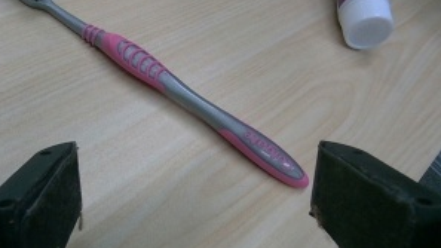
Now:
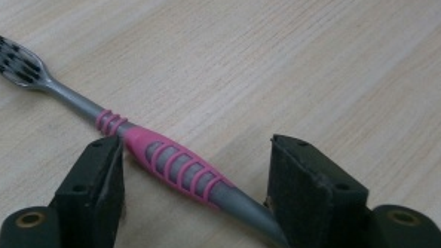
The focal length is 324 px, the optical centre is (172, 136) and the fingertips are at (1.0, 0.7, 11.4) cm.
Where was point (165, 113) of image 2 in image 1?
[131, 38]
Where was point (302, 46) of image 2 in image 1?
[223, 19]
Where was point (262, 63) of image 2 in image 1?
[197, 23]
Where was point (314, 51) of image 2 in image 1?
[231, 23]
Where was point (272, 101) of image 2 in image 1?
[203, 44]
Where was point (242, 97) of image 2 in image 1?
[184, 38]
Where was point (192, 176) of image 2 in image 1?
[147, 64]
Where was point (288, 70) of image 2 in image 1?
[215, 30]
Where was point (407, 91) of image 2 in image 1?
[287, 55]
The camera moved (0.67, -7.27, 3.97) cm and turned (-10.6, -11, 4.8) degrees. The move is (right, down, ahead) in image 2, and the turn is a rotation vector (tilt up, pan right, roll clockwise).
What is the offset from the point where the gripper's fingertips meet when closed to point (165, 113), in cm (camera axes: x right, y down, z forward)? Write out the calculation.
Match in image 1: (131, 38)
Lens distortion: small
Corrected for the turn = (131, 38) rotated by (10.6, 11, -4.8) degrees = (182, -30)
Parallax in y = -30 - 113 = -143 px
Pixels from centre = -30 - 136 = -166 px
Depth = (focal length × move down - pixels from centre × move ahead) / parallax = (324 × (-7.27) - (-166) × 3.97) / (-143) = (-2355.48 - (-659.02)) / (-143) = -1696.46 / (-143) = 11.9 cm
Right of the camera = (x - centre x) × depth / focal length = (165 - 172) × 11.9 / 324 = -0.3 cm
Down from the camera = (y - centre y) × depth / focal length = (113 - 136) × 11.9 / 324 = -0.8 cm
Offset = (right, down, depth) - fingertips = (-0.3, -0.8, 11.9) - (1.0, 0.7, 11.4) = (-1.3, -1.5, 0.5) cm
Between the fingers? maybe
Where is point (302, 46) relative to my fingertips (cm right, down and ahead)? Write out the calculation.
Match in image 1: (223, 19)
Lens distortion: small
Corrected for the turn = (223, 19) rotated by (10.6, 11, -4.8) degrees = (283, -70)
Parallax in y = -70 - 46 = -116 px
Pixels from centre = -70 - 136 = -206 px
Depth = (focal length × move down - pixels from centre × move ahead) / parallax = (324 × (-7.27) - (-206) × 3.97) / (-116) = (-2355.48 - (-817.82)) / (-116) = -1537.66 / (-116) = 13.3 cm
Right of the camera = (x - centre x) × depth / focal length = (302 - 172) × 13.3 / 324 = 5.3 cm
Down from the camera = (y - centre y) × depth / focal length = (46 - 136) × 13.3 / 324 = -3.7 cm
Offset = (right, down, depth) - fingertips = (5.3, -3.7, 13.3) - (1.0, 0.7, 11.4) = (4.3, -4.4, 1.9) cm
Between the fingers? no
